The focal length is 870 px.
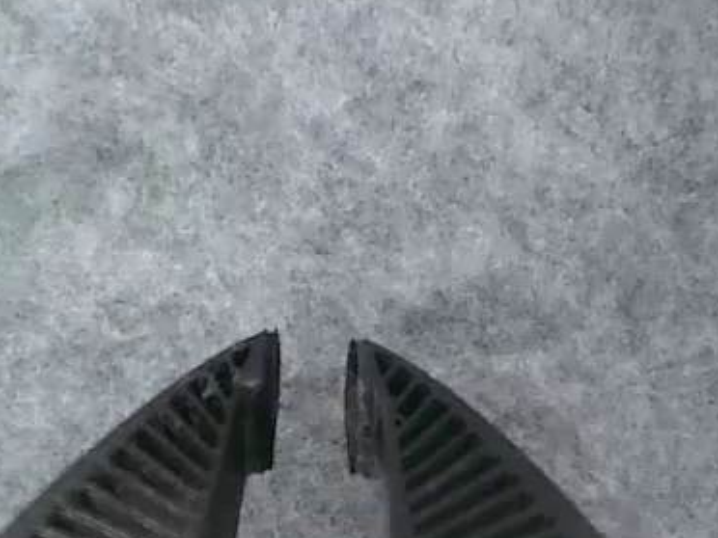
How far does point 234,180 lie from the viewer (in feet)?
0.559

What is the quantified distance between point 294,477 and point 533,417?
49 mm

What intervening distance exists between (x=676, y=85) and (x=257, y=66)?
0.286 ft

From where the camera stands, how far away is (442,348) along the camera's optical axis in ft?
0.572

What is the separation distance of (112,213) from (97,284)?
1.4 cm

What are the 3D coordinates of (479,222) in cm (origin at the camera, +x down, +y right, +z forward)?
(-0.9, 2.4, 17.4)

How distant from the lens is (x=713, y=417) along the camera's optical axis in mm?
176

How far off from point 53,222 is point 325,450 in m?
0.068

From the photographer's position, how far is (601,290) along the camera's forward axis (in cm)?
17.5

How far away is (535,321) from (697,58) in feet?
0.216

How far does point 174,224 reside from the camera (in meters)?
0.170

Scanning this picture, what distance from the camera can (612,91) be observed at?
0.179 m

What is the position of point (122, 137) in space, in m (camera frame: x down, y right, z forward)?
(-0.026, -0.046, 0.169)

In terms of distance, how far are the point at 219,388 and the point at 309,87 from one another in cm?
7.4

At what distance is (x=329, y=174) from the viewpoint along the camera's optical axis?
6.77 inches

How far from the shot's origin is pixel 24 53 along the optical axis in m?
0.169

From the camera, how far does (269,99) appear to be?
0.562ft

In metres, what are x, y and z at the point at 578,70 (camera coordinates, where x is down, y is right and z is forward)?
(-0.041, 0.046, 0.178)
